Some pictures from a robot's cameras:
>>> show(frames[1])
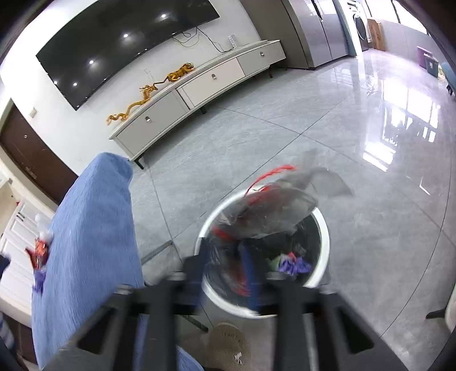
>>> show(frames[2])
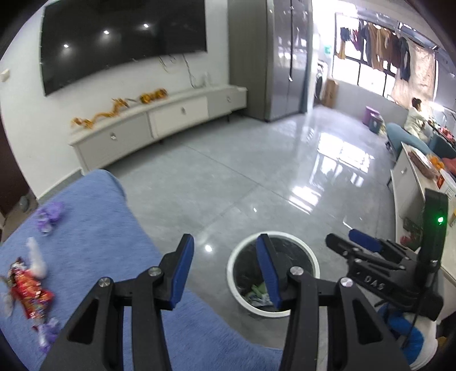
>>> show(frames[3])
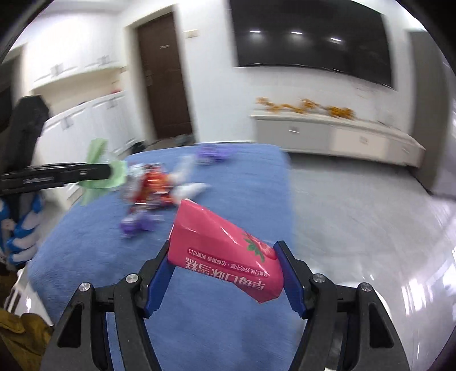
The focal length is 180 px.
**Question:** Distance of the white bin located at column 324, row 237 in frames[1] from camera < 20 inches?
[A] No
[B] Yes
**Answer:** [B] Yes

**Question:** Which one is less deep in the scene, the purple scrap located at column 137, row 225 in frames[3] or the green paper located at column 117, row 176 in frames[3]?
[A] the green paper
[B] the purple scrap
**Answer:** [A] the green paper

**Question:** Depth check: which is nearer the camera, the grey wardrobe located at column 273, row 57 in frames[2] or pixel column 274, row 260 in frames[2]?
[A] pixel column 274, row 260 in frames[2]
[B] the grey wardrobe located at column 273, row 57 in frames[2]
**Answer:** [A] pixel column 274, row 260 in frames[2]

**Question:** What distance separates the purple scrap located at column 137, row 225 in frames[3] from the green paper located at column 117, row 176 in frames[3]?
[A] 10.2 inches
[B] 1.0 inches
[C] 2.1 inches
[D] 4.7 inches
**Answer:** [D] 4.7 inches

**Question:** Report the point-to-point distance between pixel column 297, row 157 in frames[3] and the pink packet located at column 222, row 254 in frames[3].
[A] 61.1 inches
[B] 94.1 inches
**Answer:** [A] 61.1 inches

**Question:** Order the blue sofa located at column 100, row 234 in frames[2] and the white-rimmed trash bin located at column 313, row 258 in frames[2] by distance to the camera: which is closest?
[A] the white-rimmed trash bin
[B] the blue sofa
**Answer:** [B] the blue sofa

